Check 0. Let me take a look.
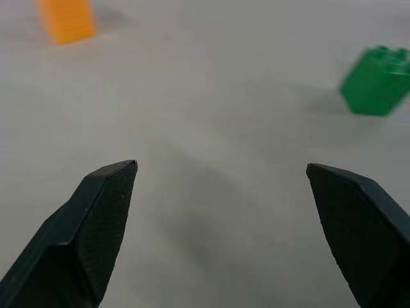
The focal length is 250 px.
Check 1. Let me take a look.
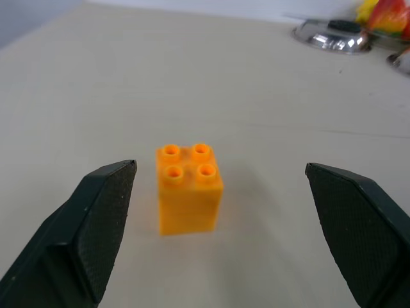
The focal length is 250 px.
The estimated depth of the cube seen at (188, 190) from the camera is 123 millimetres.
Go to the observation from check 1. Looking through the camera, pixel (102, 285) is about 69 millimetres away.
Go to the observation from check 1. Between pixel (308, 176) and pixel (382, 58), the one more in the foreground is pixel (308, 176).
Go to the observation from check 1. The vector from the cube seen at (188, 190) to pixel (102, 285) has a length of 61 millimetres.
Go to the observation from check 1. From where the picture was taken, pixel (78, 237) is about 57 millimetres away.
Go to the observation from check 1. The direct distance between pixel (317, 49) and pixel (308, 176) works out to 459 millimetres.
